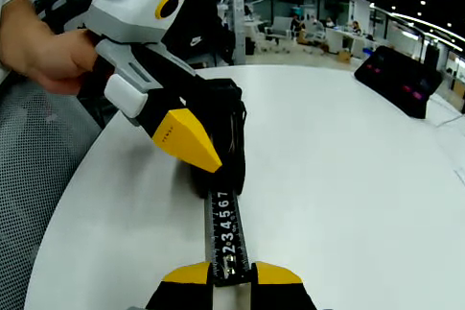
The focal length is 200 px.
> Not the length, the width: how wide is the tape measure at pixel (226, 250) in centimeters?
Just about 2 cm.
